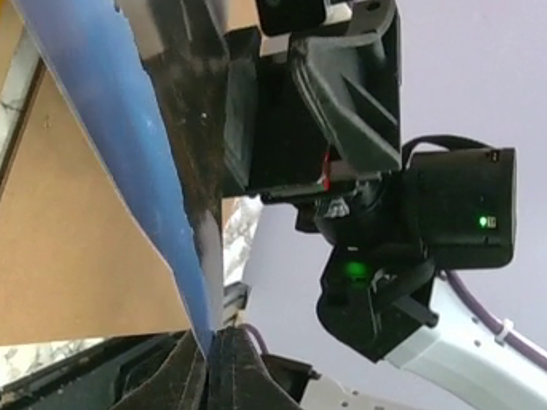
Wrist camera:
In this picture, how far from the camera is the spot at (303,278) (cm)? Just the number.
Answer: 87.8
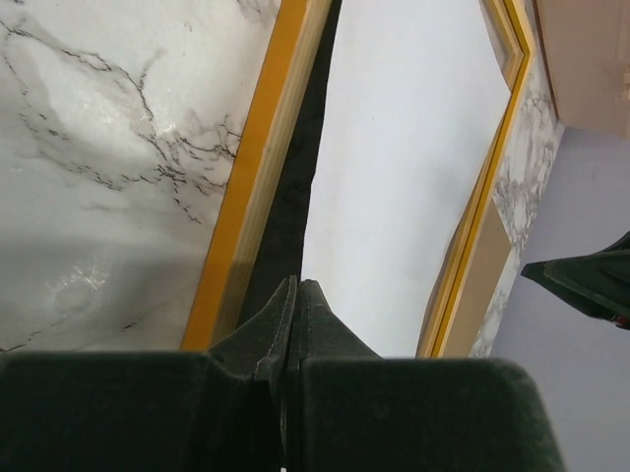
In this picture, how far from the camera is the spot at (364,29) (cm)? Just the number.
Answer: 23.7
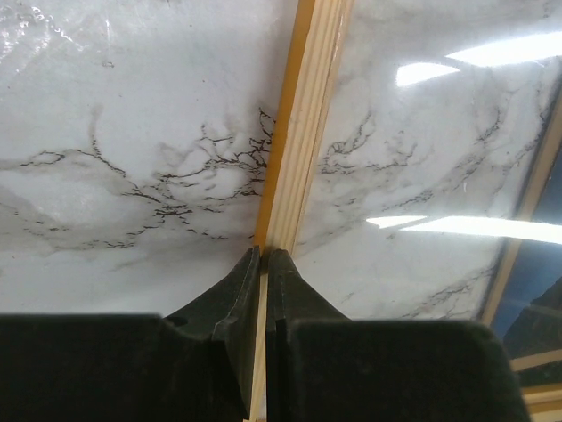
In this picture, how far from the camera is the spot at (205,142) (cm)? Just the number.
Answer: 14.4
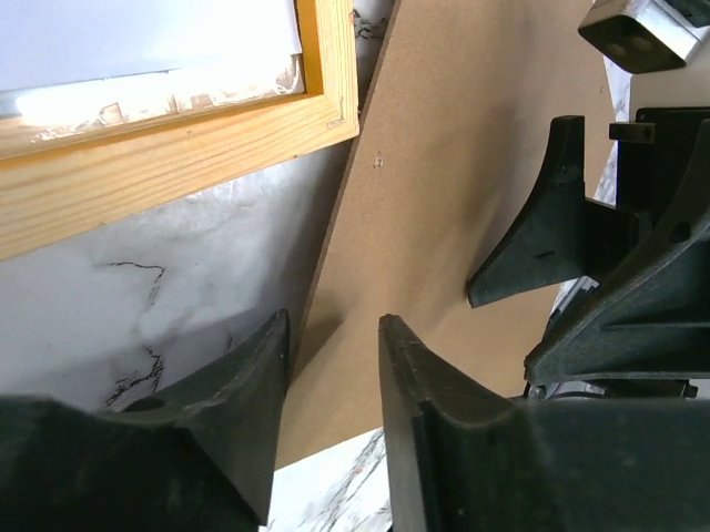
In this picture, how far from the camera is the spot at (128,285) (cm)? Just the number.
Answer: 11.0
